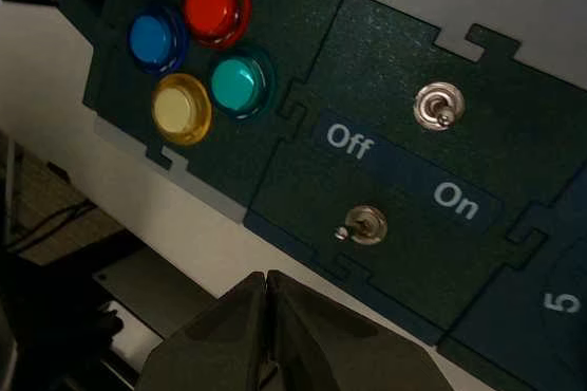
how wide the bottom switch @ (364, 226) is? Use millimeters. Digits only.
17
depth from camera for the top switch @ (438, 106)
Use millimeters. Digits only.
163
